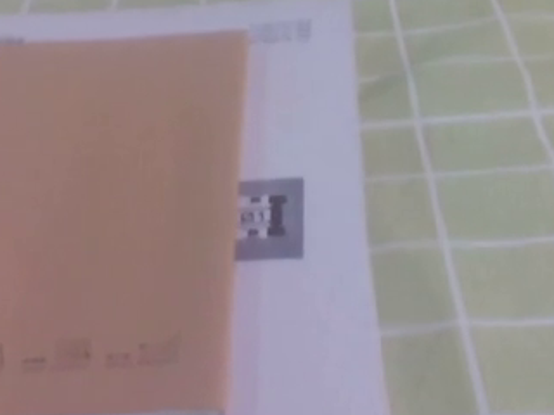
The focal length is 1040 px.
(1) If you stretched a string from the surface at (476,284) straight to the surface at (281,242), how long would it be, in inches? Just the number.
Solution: 3
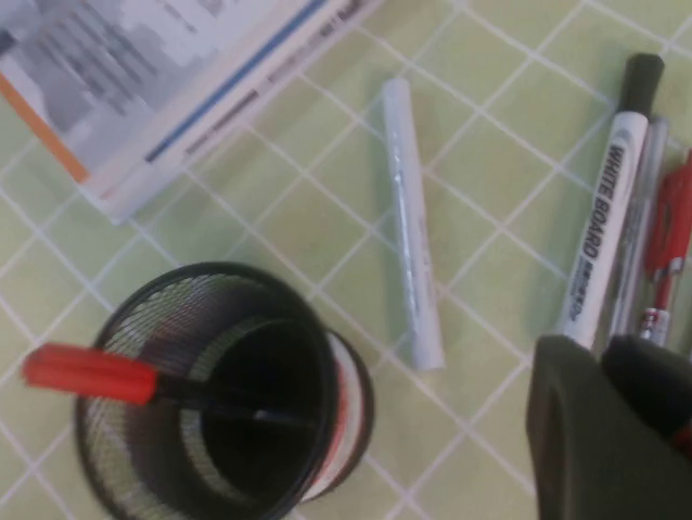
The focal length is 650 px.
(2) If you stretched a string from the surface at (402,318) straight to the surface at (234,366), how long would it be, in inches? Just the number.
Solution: 3
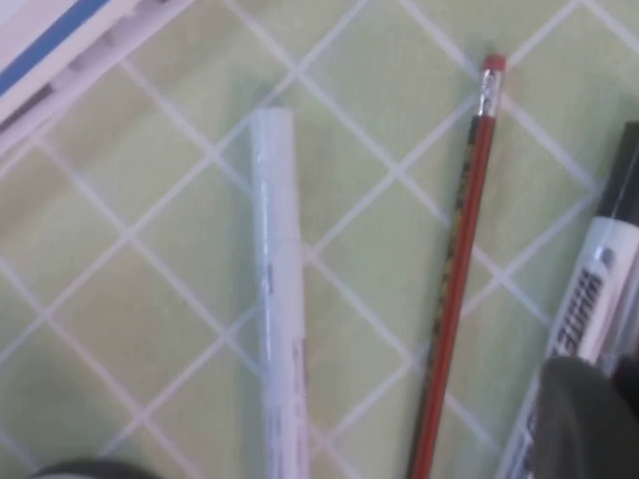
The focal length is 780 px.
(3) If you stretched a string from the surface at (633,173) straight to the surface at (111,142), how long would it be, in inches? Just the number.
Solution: 7
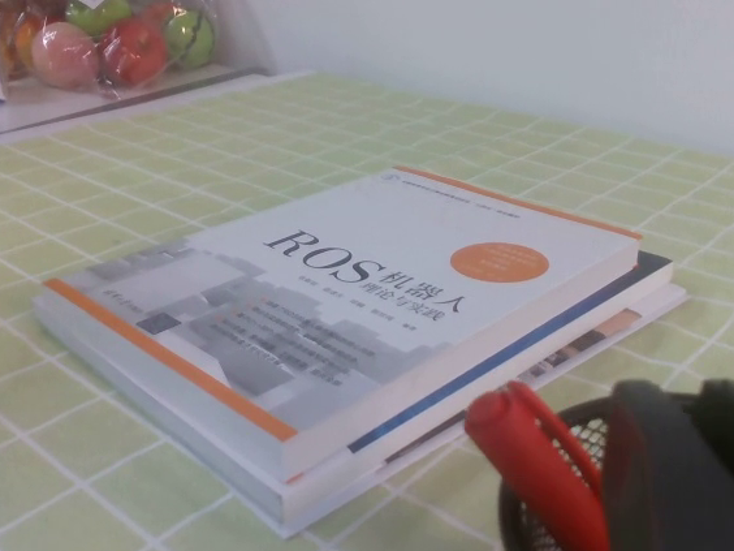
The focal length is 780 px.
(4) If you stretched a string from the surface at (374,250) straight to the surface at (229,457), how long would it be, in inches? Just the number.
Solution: 6
